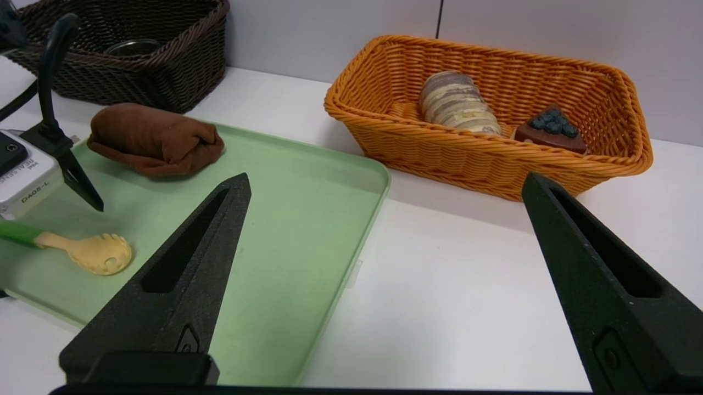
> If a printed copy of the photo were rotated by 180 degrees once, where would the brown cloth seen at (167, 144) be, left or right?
right
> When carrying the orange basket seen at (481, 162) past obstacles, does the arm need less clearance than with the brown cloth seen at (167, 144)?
no
